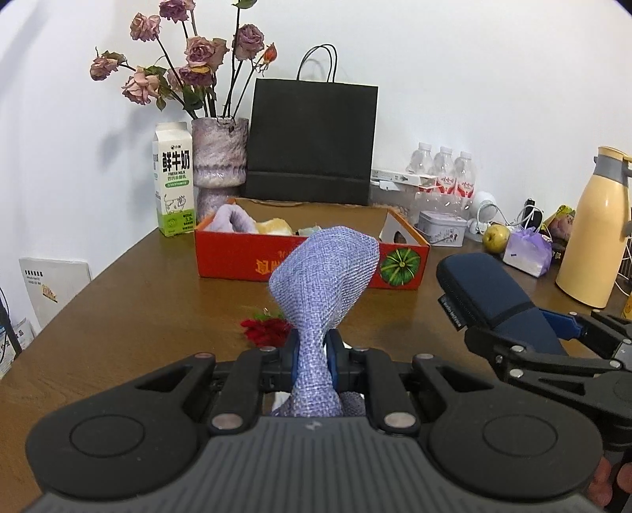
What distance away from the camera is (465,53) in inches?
21.96

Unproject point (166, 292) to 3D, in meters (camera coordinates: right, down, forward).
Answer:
(-0.199, 0.039, 0.360)

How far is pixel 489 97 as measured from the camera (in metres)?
0.607

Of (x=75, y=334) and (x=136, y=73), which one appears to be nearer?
(x=75, y=334)

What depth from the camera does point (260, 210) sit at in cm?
59.0

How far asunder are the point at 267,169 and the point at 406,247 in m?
0.336

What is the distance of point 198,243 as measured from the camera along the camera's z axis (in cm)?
38.0

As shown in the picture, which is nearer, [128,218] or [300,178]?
[300,178]

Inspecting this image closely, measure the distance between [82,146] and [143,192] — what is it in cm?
26.7

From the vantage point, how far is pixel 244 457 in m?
0.047

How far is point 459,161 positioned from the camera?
2.197 ft

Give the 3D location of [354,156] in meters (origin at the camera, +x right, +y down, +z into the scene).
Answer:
(0.080, -0.215, 0.563)

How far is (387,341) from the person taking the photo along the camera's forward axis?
1.003ft

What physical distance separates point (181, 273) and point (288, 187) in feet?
0.932

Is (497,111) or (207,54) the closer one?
(207,54)

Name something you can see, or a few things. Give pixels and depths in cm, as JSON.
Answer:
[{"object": "purple cloth", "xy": [322, 276], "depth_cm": 15.0}, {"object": "table", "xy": [138, 308], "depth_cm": 31.8}]

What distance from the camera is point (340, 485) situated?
0.041 metres

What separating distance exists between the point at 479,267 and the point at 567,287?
1.440 feet
